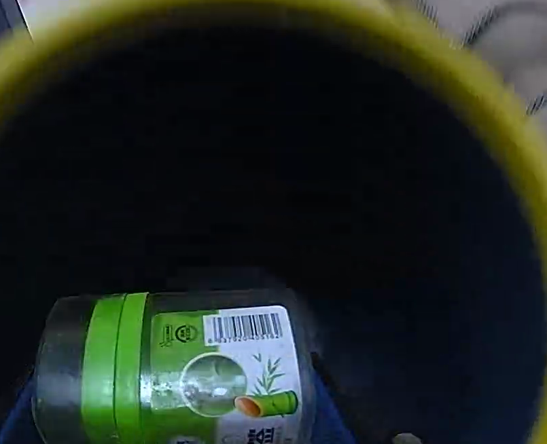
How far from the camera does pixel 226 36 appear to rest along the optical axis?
166 millimetres

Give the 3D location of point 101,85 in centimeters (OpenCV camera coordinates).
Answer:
(-6.6, -5.6, 15.0)

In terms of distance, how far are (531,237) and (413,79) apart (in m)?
0.081

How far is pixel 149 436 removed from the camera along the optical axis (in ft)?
0.267

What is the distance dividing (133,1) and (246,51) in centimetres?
5.4

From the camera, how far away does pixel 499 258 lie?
159 mm

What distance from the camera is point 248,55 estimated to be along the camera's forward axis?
0.572 ft

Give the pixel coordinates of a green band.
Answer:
(105,380)

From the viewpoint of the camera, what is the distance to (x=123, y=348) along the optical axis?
0.283ft

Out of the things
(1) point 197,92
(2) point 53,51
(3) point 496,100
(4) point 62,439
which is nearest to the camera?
(4) point 62,439

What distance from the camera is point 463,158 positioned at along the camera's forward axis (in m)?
0.171

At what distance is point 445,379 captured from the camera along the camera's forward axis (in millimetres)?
164

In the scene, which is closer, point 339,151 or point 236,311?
point 236,311

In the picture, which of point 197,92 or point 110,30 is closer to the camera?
point 110,30

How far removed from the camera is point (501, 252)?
6.21 inches

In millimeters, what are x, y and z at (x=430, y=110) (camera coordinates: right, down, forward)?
(71, -49, 173)

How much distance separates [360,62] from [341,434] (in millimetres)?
150
